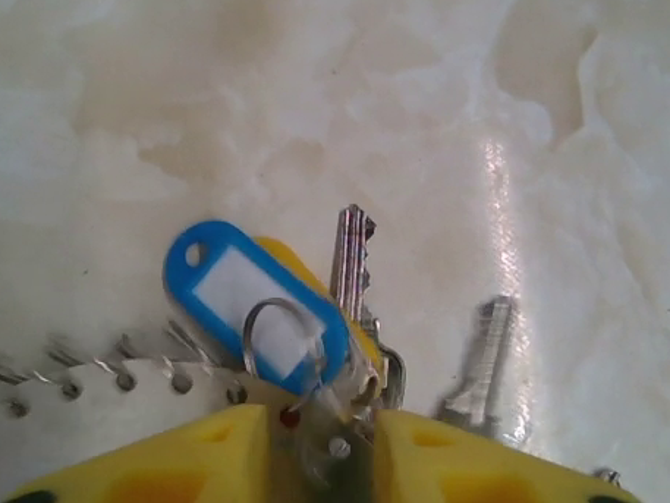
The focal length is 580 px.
<question>How much distance separates the camera from the spot at (30, 418)? (Unit: inches) Return JSON.</question>
<answer>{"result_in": 5.1}</answer>
<question>Compute the depth of the spot at (296, 239) in camera coordinates. (Unit: inches) Return JSON.</question>
<answer>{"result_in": 5.5}</answer>
<question>What's the depth to the spot at (607, 404)? (Unit: inches) Return JSON.</question>
<answer>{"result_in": 5.6}</answer>
<question>How far into the scene is the spot at (480, 245), counting from the camera? (Unit: inches) Return JSON.</question>
<answer>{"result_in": 5.7}</answer>
<question>how far is it the spot at (660, 258) to the spot at (30, 418)
(Unit: inches) Return JSON.</question>
<answer>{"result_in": 6.2}</answer>
